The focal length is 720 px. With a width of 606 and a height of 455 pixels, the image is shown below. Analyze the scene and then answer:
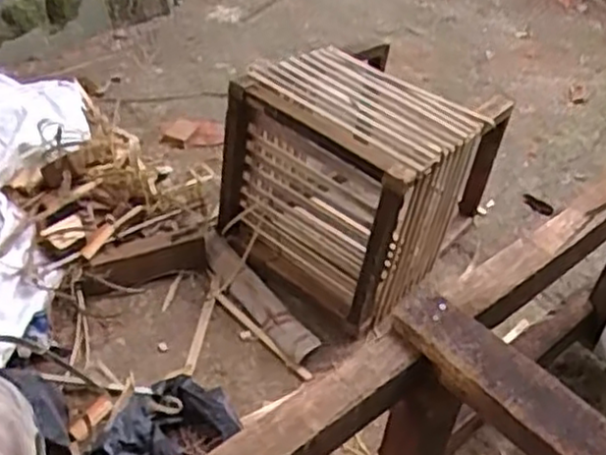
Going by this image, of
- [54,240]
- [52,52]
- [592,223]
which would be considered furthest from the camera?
[52,52]

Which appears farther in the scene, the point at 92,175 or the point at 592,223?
the point at 92,175

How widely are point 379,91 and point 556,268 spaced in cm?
47.3

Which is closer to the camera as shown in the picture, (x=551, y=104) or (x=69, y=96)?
(x=69, y=96)

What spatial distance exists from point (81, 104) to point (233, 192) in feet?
1.798

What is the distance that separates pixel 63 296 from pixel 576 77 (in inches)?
55.71

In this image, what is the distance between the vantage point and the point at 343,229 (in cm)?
117.1

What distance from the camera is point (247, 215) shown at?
1.184 m

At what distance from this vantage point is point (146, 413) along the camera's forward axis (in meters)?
0.928

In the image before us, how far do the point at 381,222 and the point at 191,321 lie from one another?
33.4 centimetres

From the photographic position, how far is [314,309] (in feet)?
3.699

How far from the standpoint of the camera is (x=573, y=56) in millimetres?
1988

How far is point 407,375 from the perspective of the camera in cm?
63.9

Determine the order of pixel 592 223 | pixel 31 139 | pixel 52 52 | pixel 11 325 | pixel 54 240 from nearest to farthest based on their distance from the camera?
pixel 592 223
pixel 11 325
pixel 54 240
pixel 31 139
pixel 52 52

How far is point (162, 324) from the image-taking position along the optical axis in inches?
43.14

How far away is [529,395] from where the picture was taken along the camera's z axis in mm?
599

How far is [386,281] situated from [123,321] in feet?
1.329

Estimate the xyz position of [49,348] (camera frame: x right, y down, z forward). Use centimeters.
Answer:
(-35.5, 16.9, 100.9)

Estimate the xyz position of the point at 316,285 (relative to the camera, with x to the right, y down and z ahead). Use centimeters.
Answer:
(2.2, 9.1, 114.6)

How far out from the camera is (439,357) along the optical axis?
2.062ft

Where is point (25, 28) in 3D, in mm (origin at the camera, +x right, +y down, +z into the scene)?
(-633, -452, 1630)

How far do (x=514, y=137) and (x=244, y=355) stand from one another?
33.68 inches

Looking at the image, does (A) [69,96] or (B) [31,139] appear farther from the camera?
(A) [69,96]
